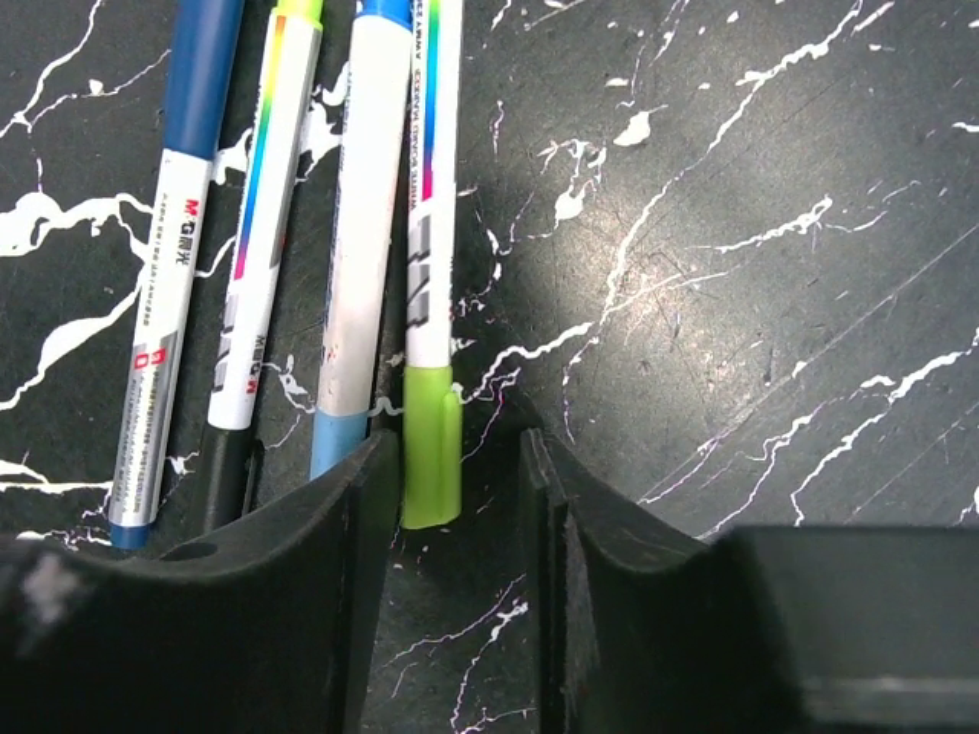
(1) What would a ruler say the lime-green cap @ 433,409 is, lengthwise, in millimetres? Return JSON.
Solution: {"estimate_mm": 39}
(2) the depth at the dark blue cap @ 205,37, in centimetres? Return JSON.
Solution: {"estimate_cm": 12.6}
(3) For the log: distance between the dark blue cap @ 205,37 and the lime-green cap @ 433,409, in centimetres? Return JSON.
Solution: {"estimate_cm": 9.4}
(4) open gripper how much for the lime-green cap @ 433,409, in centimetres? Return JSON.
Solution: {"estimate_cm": 1.3}
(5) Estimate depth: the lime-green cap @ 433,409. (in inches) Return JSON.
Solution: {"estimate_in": 5.6}
